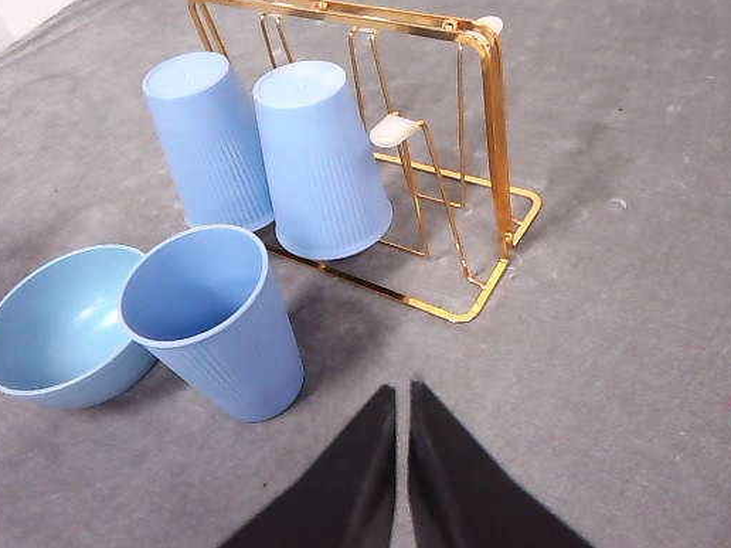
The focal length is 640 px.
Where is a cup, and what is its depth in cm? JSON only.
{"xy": [200, 300], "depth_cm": 38.4}
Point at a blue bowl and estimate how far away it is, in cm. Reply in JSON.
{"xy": [55, 346], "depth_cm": 44.9}
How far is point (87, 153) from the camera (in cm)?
64.1
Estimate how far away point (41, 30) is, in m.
0.869
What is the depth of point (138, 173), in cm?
60.4
